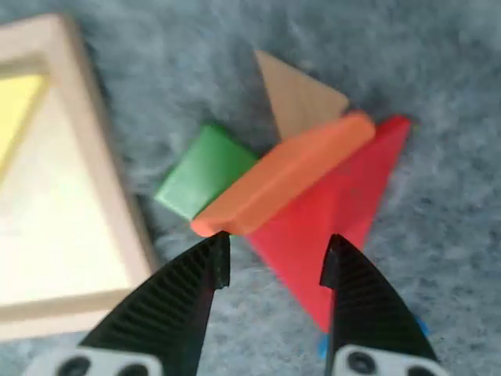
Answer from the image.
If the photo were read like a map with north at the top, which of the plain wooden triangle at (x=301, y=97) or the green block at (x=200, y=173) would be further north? the plain wooden triangle
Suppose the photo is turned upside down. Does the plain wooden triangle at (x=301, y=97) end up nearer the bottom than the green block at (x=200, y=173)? yes
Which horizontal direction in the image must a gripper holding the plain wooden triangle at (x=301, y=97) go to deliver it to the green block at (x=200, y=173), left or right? left
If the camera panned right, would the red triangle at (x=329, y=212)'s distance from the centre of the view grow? no
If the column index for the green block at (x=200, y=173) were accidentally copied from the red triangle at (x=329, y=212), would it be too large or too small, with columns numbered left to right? too large
